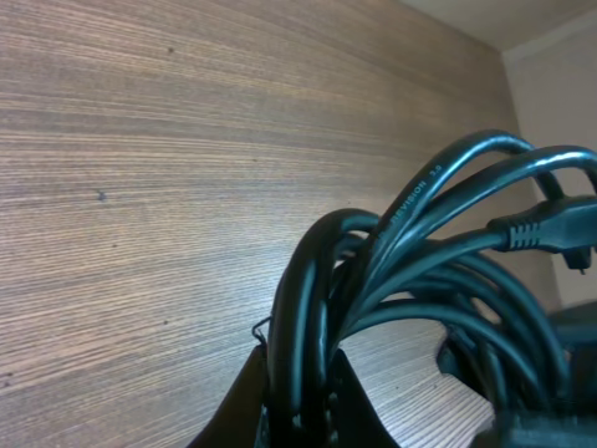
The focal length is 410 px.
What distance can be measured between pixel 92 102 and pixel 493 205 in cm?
61.2

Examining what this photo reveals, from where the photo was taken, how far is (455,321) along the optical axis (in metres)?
0.117

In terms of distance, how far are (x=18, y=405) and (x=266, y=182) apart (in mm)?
238

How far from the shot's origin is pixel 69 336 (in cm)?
24.5

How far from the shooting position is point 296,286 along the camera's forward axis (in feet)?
0.286

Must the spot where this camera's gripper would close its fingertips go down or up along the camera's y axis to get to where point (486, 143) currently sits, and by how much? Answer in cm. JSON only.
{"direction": "up", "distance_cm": 5.8}

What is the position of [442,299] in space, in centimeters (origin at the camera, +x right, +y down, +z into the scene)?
(4.2, 2.2, 11.7)

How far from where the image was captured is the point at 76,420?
0.784 feet

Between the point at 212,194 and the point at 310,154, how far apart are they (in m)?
0.125

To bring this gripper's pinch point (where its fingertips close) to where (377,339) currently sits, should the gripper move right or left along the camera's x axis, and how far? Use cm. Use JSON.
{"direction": "right", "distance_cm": 8.4}

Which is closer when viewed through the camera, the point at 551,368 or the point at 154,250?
the point at 551,368

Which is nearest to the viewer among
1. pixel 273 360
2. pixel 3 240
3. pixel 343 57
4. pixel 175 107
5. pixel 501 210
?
pixel 273 360

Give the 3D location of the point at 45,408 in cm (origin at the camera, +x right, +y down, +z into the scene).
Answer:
(-14.6, 10.7, 23.0)

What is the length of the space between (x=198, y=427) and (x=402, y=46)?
535 millimetres

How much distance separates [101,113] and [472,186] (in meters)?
0.262

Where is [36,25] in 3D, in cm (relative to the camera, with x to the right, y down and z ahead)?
(-17.5, -13.3, 26.8)

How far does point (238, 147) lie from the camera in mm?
354

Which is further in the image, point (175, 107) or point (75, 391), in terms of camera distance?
point (175, 107)

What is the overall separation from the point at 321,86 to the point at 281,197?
5.84 inches

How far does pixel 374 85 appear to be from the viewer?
0.508 meters

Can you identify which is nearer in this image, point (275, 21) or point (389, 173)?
point (275, 21)

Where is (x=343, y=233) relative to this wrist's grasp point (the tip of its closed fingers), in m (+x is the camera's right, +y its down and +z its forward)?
(0.012, -0.032, 0.005)

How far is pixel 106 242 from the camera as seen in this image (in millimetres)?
270

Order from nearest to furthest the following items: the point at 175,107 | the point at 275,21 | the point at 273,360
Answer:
the point at 273,360 → the point at 175,107 → the point at 275,21

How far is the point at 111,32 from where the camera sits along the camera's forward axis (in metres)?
0.300

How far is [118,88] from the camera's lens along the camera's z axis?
29.5 cm

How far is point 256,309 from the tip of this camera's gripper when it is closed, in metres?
0.245
